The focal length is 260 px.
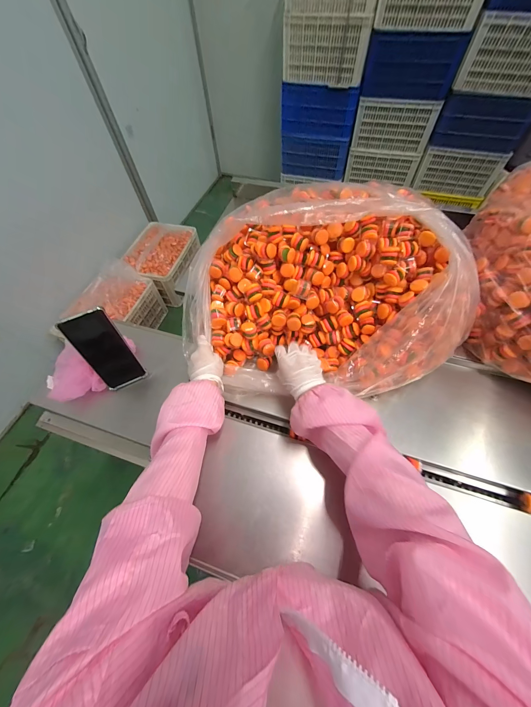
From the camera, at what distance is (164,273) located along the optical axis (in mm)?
1479

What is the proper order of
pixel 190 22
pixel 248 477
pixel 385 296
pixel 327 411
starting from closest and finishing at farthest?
pixel 327 411 → pixel 248 477 → pixel 385 296 → pixel 190 22

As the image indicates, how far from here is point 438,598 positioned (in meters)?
0.213

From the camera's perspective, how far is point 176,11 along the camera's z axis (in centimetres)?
146.5

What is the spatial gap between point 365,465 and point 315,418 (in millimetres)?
91

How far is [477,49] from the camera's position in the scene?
1.242 m

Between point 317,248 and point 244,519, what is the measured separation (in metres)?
0.538

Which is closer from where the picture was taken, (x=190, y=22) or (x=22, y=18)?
(x=22, y=18)

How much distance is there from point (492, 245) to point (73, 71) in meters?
1.804

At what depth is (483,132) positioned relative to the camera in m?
1.456

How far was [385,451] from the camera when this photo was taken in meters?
0.348

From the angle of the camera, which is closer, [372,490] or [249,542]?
[372,490]

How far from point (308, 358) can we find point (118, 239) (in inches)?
70.39

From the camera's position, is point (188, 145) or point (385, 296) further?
point (188, 145)

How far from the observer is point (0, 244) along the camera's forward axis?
3.748 feet

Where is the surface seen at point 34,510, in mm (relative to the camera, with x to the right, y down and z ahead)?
(-1016, 693, 1126)

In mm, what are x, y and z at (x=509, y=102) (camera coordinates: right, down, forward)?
(1273, -1308, 1336)

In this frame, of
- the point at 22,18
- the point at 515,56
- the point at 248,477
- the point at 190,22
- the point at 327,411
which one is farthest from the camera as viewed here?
the point at 190,22

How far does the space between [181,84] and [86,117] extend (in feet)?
2.523

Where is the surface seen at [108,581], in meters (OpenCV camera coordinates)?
(-0.146, 0.212, 0.239)

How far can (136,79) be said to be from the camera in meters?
1.420

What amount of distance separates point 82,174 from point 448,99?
2.040 m

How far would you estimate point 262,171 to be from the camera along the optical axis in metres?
2.248
